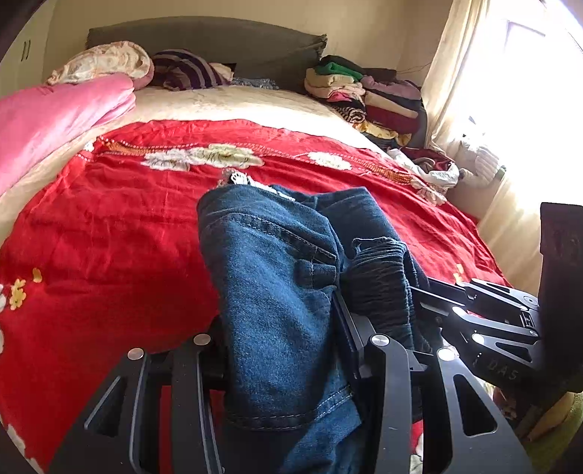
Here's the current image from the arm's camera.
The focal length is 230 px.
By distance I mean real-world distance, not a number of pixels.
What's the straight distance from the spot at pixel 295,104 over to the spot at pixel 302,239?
46.5 inches
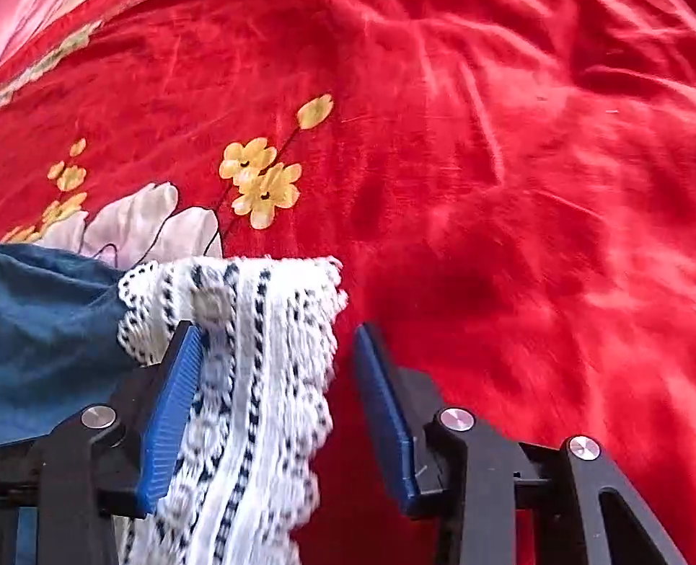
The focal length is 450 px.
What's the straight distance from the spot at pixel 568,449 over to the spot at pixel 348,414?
2.3 inches
